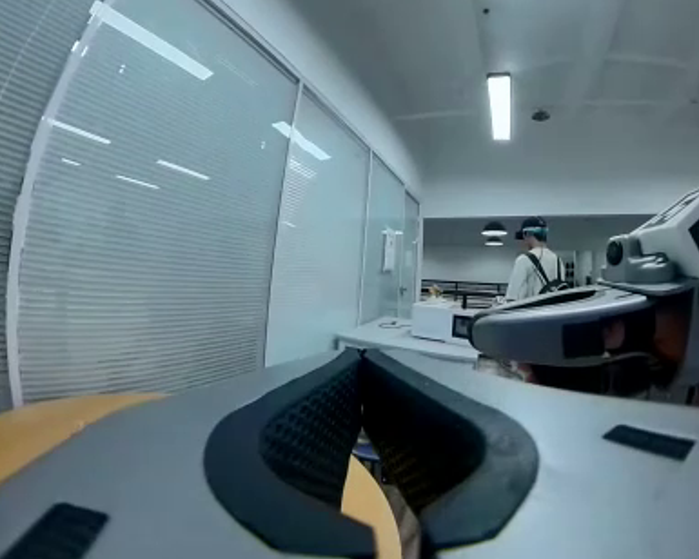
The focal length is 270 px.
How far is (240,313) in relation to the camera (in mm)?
1383

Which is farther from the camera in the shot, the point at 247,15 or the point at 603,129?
the point at 603,129

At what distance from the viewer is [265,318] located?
1.55 metres

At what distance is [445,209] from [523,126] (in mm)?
1826

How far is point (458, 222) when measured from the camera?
14.610 feet

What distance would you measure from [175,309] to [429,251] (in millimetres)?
4326

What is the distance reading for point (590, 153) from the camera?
10.010 ft

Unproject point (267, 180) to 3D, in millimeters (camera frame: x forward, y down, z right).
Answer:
(1414, -539, -461)

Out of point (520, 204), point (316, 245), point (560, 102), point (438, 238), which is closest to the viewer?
point (316, 245)

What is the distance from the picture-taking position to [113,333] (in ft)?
2.79

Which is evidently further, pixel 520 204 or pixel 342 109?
pixel 520 204

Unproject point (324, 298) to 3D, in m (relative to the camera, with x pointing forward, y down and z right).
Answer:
(2.041, 0.143, -0.187)

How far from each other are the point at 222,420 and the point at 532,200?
4714 mm

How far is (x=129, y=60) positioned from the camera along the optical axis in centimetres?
65.3

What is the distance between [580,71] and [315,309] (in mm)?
3856

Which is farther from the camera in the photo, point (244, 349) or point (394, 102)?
point (394, 102)

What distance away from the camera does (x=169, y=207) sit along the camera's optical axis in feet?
3.21

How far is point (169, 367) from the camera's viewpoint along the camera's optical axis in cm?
106.6

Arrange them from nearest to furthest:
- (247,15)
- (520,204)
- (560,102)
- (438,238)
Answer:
(247,15)
(560,102)
(520,204)
(438,238)

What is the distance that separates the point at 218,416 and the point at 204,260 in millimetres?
1259

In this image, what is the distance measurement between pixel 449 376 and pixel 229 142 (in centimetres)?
140.6

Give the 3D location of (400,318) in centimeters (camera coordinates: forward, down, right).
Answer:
(341.5, 49.5, 62.7)

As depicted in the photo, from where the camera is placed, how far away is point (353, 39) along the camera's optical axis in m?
1.91
